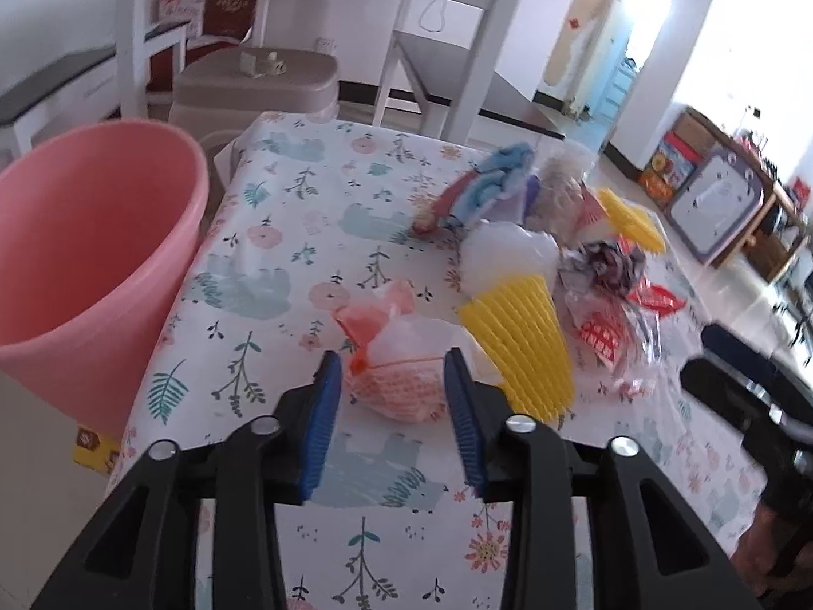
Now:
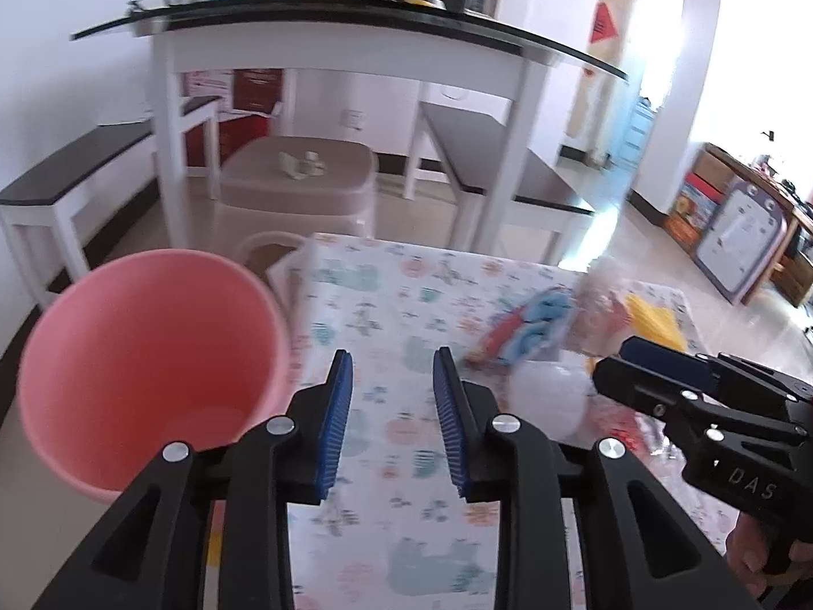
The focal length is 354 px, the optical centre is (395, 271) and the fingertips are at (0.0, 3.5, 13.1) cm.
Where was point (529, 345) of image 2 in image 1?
[483, 197]
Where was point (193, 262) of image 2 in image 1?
[138, 131]
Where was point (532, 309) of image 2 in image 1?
[488, 161]
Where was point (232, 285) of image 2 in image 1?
[173, 153]
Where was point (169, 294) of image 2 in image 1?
[107, 167]
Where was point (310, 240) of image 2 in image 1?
[257, 119]
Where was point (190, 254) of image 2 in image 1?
[136, 123]
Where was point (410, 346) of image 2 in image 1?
[351, 212]
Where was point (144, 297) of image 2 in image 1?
[83, 173]
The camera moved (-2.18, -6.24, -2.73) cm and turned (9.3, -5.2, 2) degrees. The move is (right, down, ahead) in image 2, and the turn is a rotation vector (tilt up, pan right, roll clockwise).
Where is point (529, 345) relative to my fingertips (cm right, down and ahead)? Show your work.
Match in image 1: (483, 197)
Lens distortion: too large to triangulate
Depth ≈ 22.3 cm
Right of the camera ≈ 9.0 cm
Down from the camera ≈ 5.0 cm
From the fingertips = (right, down, depth) - fingertips = (9.0, 5.0, 22.3) - (0.0, 3.5, 13.1) = (9.0, 1.5, 9.2) cm
Is that point where the fingertips would close? no
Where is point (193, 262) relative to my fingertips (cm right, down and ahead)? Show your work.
Match in image 1: (138, 131)
Lens distortion: too large to triangulate
Depth ≈ 27.2 cm
Right of the camera ≈ -17.5 cm
Down from the camera ≈ -0.8 cm
From the fingertips = (right, down, depth) - fingertips = (-17.5, -0.8, 27.2) - (0.0, 3.5, 13.1) = (-17.5, -4.3, 14.1) cm
Is that point where the fingertips would close? no
